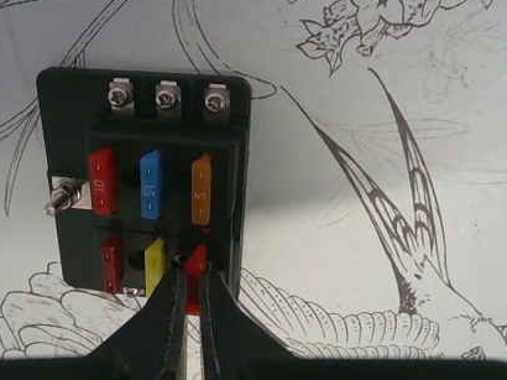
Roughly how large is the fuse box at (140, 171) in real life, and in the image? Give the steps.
True span ≈ 7.4 cm
Opposite edges: (134, 293), (145, 72)
Span in the image = √((145 − 134)² + (293 − 72)²) = 221 px
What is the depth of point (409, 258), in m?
0.17
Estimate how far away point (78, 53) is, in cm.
15.6
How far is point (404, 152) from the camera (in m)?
0.15
